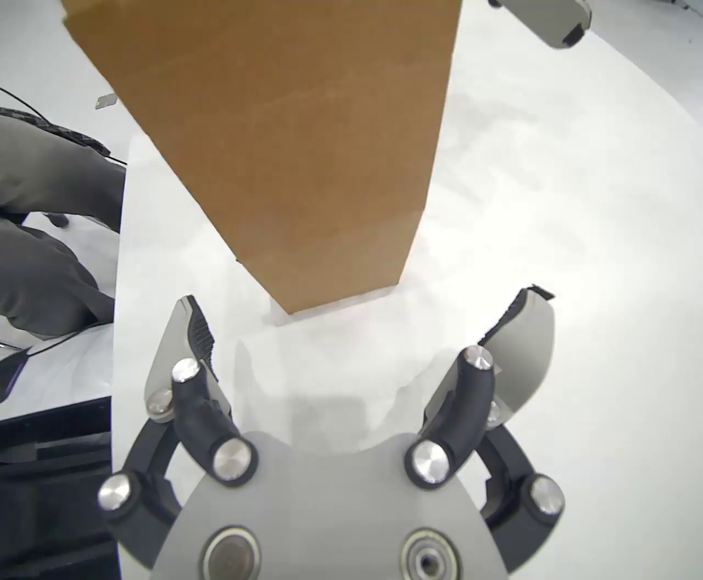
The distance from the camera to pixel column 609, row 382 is 15.0 centimeters.
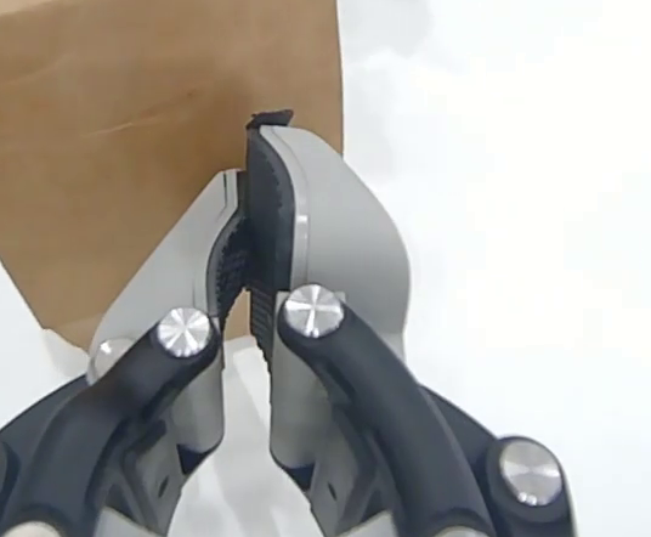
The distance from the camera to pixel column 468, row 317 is 24.8 centimeters.
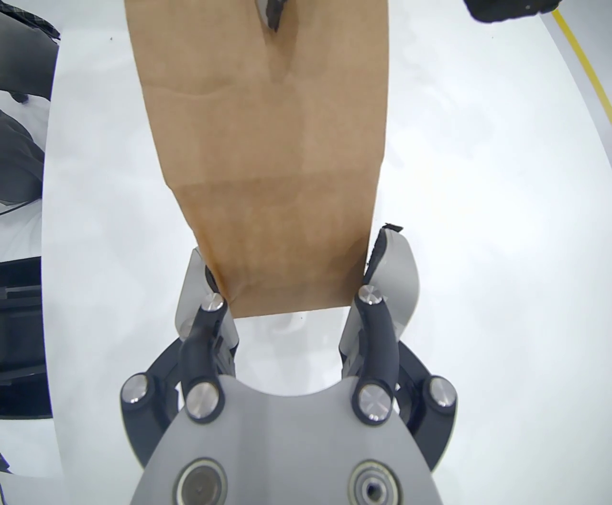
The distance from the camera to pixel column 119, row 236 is 20.6 centimeters.
